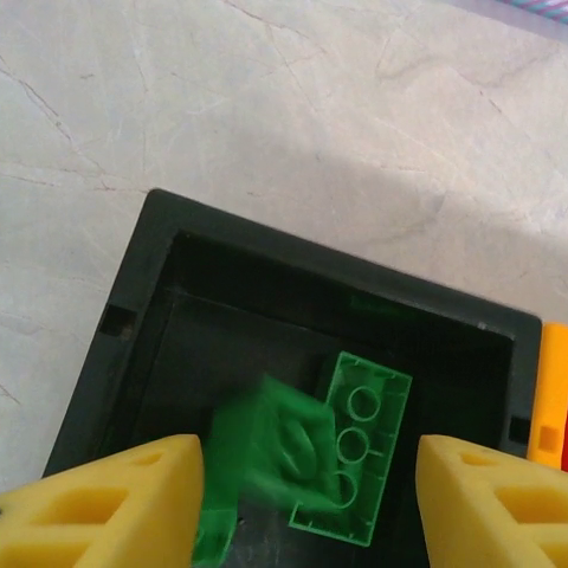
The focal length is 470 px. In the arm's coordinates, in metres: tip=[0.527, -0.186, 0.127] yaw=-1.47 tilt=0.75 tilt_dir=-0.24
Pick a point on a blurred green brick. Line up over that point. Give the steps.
Blurred green brick: at (272, 444)
Spot straight below the gripper: (255, 439)
Gap right in the image ≈ 0.007 m
Gap up in the image ≈ -0.002 m
Image right, in the arm's axes = (cos(yaw), sin(yaw)) = (cos(-1.47), sin(-1.47)) = (0.101, -0.995)
Image up, in the arm's axes = (-sin(yaw), cos(yaw)) = (0.995, 0.101)
Move = gap right × image right + gap up × image up = 0.007 × (0.101, -0.995) + (-0.002) × (0.995, 0.101) = (-0.001, -0.007) m
Goal = tip + move = (0.527, -0.186) + (-0.001, -0.007) = (0.526, -0.193) m
Length of the move = √((-0.001)² + (-0.007)²) = 0.007 m
Lined up already (within 0.02 m)? 0.007 < 0.02, so yes
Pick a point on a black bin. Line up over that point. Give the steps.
Black bin: at (326, 255)
Spot straight below the gripper: (255, 439)
Gap right in the image ≈ 0.011 m
Gap up in the image ≈ 0.050 m
Image right, in the arm's axes = (cos(yaw), sin(yaw)) = (cos(-1.47), sin(-1.47)) = (0.101, -0.995)
Image up, in the arm's axes = (-sin(yaw), cos(yaw)) = (0.995, 0.101)
Move = gap right × image right + gap up × image up = 0.011 × (0.101, -0.995) + 0.050 × (0.995, 0.101) = (0.051, -0.006) m
Goal = tip + move = (0.527, -0.186) + (0.051, -0.006) = (0.578, -0.192) m
Length of the move = √(0.051² + (-0.006)²) = 0.051 m
Lined up already (within 0.02 m)? 0.051 ≥ 0.02, so no
